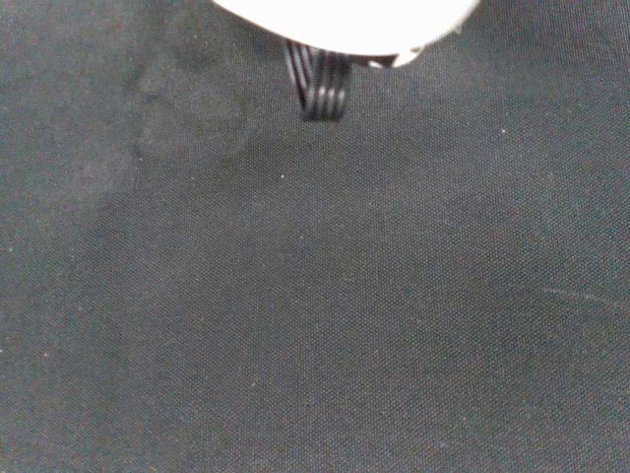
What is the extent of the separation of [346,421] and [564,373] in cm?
5.6

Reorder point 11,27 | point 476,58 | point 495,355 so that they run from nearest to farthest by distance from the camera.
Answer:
point 495,355, point 476,58, point 11,27

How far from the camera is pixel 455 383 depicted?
0.510 feet

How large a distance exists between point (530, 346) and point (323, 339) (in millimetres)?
54

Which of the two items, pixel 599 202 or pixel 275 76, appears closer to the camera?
pixel 599 202

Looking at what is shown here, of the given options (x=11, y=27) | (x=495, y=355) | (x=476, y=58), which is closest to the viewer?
(x=495, y=355)

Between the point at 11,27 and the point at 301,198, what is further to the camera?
the point at 11,27

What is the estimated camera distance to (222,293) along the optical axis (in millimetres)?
170

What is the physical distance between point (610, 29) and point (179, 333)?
0.152 m

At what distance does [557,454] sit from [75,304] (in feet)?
0.444

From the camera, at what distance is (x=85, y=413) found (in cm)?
16.6

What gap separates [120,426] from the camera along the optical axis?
0.536 feet

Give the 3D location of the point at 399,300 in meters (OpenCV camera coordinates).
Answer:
(0.022, 0.017, 0.163)

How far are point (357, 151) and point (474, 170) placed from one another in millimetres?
34

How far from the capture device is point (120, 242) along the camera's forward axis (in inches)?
7.02

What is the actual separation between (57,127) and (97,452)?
100 mm

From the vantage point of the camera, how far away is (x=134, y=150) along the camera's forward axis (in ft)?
0.612

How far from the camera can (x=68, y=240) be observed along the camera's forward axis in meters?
0.181

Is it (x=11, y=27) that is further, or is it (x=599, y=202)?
(x=11, y=27)

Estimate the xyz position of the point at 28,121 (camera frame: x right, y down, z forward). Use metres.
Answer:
(-0.093, -0.037, 0.194)

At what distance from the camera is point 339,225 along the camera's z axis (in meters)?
0.171

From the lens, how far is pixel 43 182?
18.7 cm

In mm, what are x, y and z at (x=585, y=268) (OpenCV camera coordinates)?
(70, 8, 159)
